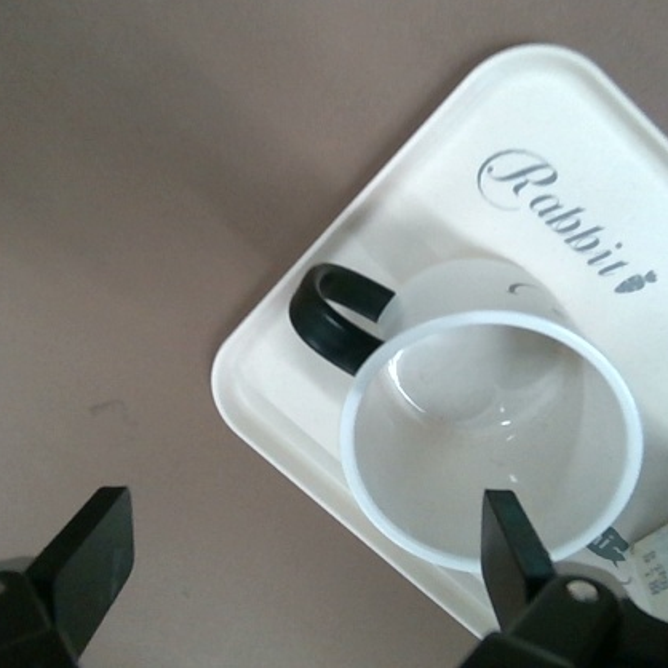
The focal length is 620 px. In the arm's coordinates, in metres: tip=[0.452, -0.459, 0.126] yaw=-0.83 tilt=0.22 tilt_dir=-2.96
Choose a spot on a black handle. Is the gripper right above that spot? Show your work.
Black handle: pixel (331, 336)
Where the gripper would land: (328, 449)
Gap right in the picture ≈ -0.001 m
Gap up in the picture ≈ 0.033 m
Picture right, in the arm's axes = (cos(yaw), sin(yaw)) = (cos(-0.83), sin(-0.83)) = (0.675, -0.738)
Picture up, in the arm's axes = (-sin(yaw), cos(yaw)) = (0.738, 0.675)
Move = gap right × picture right + gap up × picture up = -0.001 × (0.675, -0.738) + 0.033 × (0.738, 0.675) = (0.024, 0.023) m
Goal = tip + move = (0.452, -0.459) + (0.024, 0.023) = (0.476, -0.436) m
Distance to move = √(0.024² + 0.023²) = 0.033 m
Lined up (within 0.02 m)? 0.033 ≥ 0.02, so no
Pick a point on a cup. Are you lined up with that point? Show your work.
Cup: pixel (477, 395)
Where the gripper would land: (328, 449)
Gap right in the picture ≈ 0.055 m
Gap up in the picture ≈ -0.019 m (measured in the arm's xy plane; from this camera angle, the point appears above the landing spot)
Picture right, in the arm's axes = (cos(yaw), sin(yaw)) = (cos(-0.83), sin(-0.83)) = (0.675, -0.738)
Picture up, in the arm's axes = (-sin(yaw), cos(yaw)) = (0.738, 0.675)
Move = gap right × picture right + gap up × picture up = 0.055 × (0.675, -0.738) + (-0.019) × (0.738, 0.675) = (0.023, -0.053) m
Goal = tip + move = (0.452, -0.459) + (0.023, -0.053) = (0.475, -0.512) m
Distance to move = √(0.023² + (-0.053)²) = 0.058 m
Lined up (within 0.02 m)? 0.058 ≥ 0.02, so no
